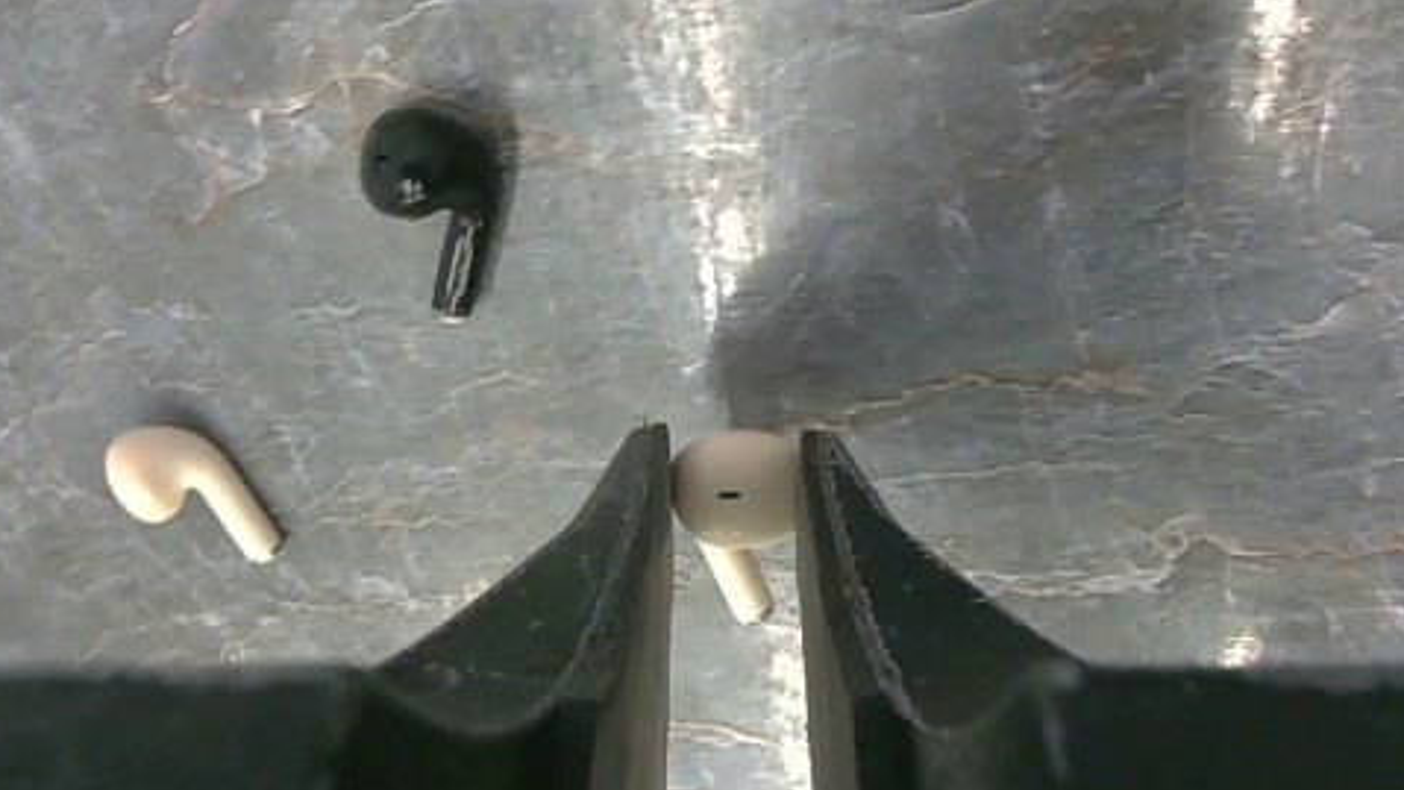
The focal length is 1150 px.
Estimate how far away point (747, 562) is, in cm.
15.6
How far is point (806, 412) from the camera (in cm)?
15.9
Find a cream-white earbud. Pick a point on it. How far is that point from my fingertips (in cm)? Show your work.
Where the fingertips would meet: at (740, 459), depth ≈ 14.9 cm
Cream-white earbud: at (157, 465), depth ≈ 18.9 cm
Forward = object depth - fingertip depth = 18.9 - 14.9 = 4.0 cm
Right of the fingertips ≈ -9.7 cm
Down from the fingertips ≈ 0.7 cm
Total distance = sqrt(forward^2 + right^2 + down^2) = sqrt(4.0^2 + (-9.7)^2 + 0.7^2) = 10.5 cm
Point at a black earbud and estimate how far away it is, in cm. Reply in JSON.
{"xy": [430, 162], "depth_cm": 14.8}
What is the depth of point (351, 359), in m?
0.178
